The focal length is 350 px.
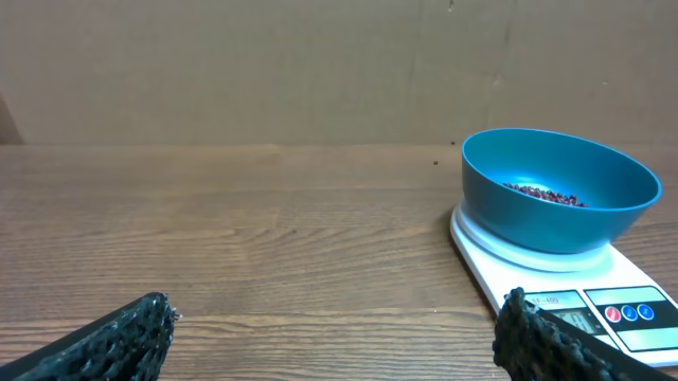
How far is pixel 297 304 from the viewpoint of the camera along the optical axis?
304mm

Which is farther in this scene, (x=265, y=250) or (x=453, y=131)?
(x=453, y=131)

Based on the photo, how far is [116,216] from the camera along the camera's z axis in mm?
412

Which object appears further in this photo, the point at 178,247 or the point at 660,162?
the point at 660,162

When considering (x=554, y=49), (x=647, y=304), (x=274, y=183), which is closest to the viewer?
(x=647, y=304)

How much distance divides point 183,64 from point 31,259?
33.8 centimetres

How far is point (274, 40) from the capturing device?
52.7 centimetres

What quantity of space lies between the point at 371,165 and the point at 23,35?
552mm

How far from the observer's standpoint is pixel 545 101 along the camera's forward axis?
59.5 centimetres

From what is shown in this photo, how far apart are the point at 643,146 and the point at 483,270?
546 mm

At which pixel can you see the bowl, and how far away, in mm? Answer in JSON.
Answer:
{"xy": [559, 189], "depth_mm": 390}

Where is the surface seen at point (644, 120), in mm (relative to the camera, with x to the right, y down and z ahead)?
(555, -130, 622)

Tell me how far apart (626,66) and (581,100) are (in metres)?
0.081

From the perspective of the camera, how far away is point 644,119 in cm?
62.1

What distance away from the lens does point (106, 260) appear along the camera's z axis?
34.6 cm

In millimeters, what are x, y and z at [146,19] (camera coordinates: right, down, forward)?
(-286, -254, 503)

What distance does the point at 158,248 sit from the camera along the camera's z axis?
0.364 meters

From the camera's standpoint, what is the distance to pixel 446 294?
31.7 cm
